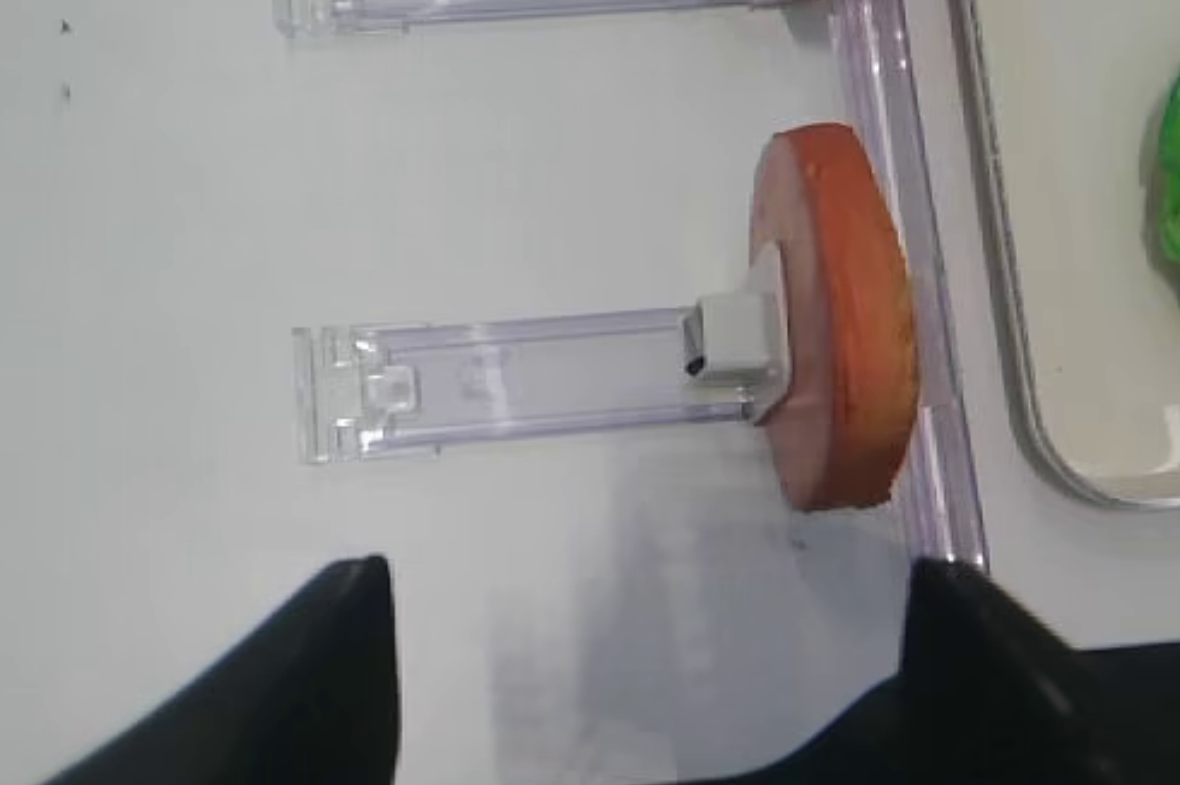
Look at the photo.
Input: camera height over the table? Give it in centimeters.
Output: 33.3 cm
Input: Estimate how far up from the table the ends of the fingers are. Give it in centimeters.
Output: 20.9 cm
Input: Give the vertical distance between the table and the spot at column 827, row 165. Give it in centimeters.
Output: 9.0 cm
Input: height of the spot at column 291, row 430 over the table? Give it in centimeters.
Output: 0.0 cm
